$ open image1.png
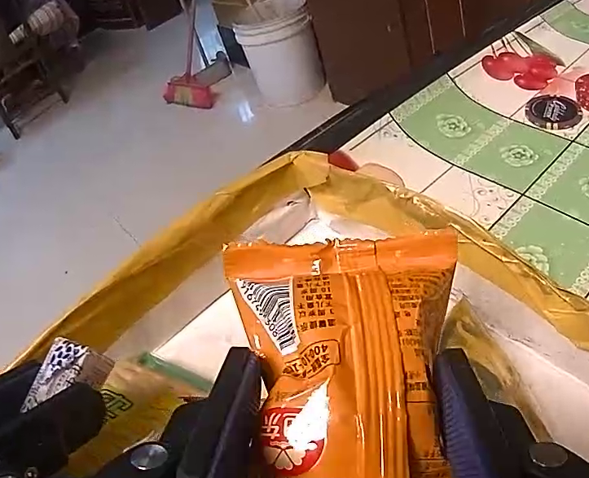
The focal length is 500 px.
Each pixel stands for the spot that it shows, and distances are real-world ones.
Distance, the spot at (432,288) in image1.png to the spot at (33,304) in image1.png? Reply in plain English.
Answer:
Roughly 1671 mm.
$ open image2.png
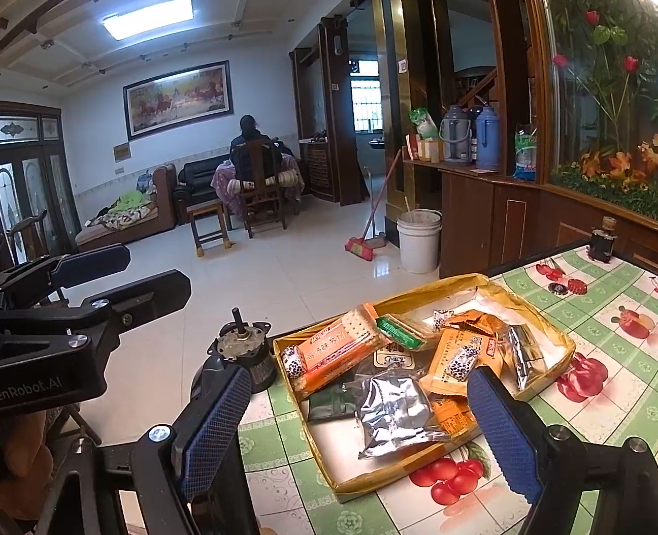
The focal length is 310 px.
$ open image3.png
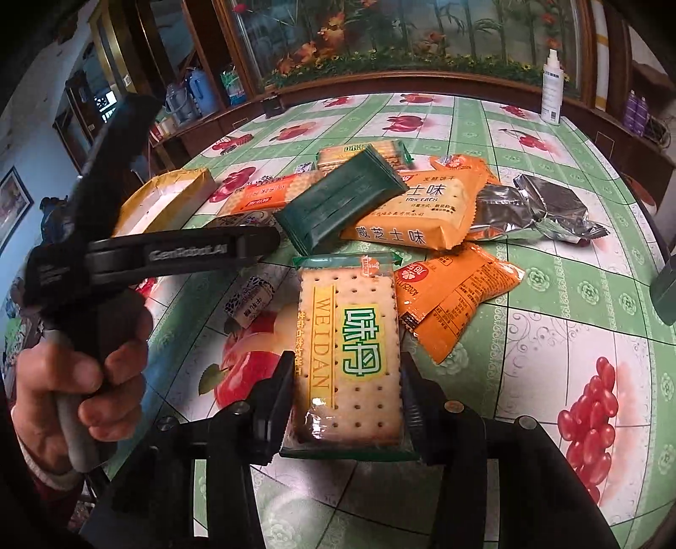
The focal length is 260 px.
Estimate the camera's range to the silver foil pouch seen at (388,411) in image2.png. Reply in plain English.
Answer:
The camera is 221 mm from the silver foil pouch seen at (388,411) in image2.png.
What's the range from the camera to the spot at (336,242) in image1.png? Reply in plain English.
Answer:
Around 137 mm.
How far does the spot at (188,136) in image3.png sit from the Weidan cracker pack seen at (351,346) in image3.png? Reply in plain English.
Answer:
roughly 1875 mm
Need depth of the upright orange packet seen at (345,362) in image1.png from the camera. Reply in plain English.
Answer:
It's about 105 mm away.
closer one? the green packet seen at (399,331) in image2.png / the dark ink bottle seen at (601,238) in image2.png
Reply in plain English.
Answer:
That would be the green packet.
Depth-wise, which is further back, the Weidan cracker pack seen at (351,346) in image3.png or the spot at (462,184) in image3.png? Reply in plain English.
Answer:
Probably the spot at (462,184) in image3.png.
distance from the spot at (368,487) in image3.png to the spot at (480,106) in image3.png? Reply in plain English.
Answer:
I get 598 mm.
